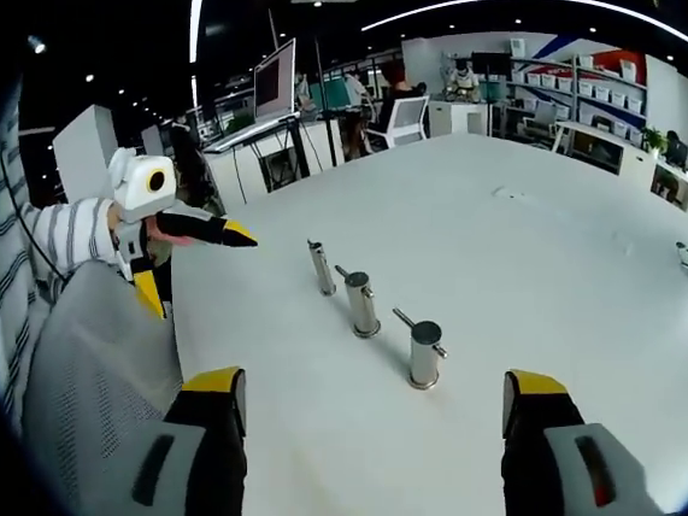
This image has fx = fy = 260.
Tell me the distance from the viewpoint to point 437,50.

roughly 3.96 meters

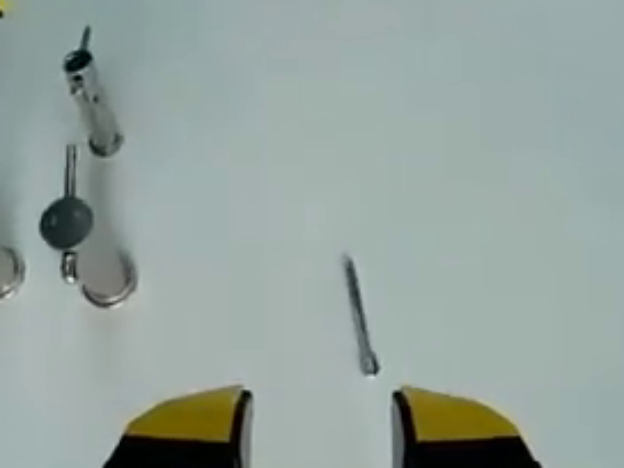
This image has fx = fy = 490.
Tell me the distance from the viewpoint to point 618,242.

roughly 0.25 meters

